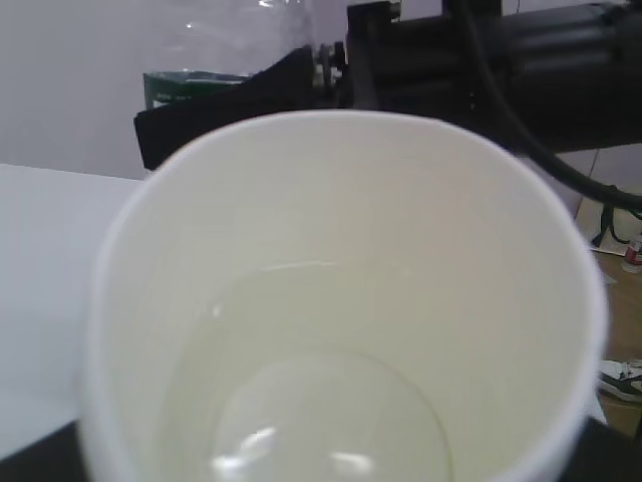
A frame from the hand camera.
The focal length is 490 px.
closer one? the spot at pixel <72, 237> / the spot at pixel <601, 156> The spot at pixel <72, 237>
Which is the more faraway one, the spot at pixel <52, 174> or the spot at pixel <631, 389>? The spot at pixel <631, 389>
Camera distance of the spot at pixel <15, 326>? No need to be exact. 315 mm
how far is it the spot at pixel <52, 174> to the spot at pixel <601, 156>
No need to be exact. 1934 mm
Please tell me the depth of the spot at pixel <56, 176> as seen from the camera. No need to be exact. 520 mm
